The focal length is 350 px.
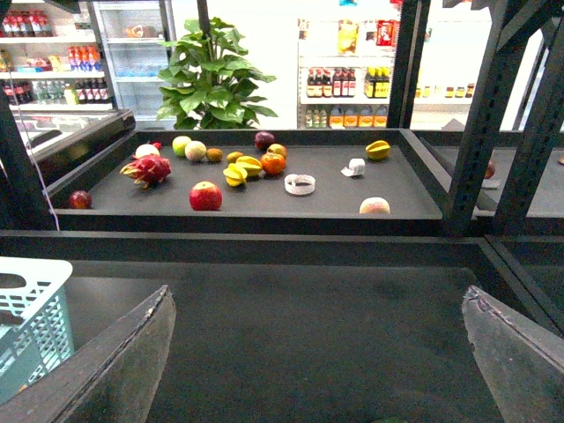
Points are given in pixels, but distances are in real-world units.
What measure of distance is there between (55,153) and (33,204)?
1.038ft

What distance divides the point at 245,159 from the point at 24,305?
84.6cm

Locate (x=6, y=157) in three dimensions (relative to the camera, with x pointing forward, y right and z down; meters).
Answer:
(0.792, -0.628, -0.133)

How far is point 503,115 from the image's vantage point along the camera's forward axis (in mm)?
676

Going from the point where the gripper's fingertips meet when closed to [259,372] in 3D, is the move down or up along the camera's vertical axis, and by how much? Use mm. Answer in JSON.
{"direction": "down", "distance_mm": 239}

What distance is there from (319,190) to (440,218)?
1.325 ft

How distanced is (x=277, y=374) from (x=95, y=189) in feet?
3.12

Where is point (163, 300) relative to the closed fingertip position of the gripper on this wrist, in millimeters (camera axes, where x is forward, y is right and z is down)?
(-7, -40, 0)

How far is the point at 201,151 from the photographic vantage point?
139.2 cm

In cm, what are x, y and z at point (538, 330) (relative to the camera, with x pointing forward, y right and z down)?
(7.7, 5.7, 2.6)

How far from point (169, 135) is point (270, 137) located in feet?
1.50

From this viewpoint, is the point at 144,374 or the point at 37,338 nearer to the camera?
the point at 144,374

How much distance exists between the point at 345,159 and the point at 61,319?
3.625 feet

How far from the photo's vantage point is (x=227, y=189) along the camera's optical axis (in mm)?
1177

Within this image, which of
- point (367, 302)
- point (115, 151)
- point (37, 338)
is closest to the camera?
point (37, 338)

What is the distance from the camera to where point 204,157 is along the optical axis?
1.41 meters

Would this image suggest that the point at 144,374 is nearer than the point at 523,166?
Yes

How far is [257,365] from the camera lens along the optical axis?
59.5 centimetres

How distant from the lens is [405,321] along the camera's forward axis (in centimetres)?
66.5

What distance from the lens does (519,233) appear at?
32.37 inches

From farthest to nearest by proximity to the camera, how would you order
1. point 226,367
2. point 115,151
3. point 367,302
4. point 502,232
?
1. point 115,151
2. point 502,232
3. point 367,302
4. point 226,367

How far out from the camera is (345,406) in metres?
0.53

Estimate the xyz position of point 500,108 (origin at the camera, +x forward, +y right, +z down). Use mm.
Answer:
(669, 419, -206)

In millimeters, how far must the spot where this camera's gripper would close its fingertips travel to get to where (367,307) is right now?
641

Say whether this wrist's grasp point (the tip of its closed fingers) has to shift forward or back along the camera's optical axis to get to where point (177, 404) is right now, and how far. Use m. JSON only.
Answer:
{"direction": "forward", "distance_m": 0.437}

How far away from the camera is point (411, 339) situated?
63.0cm
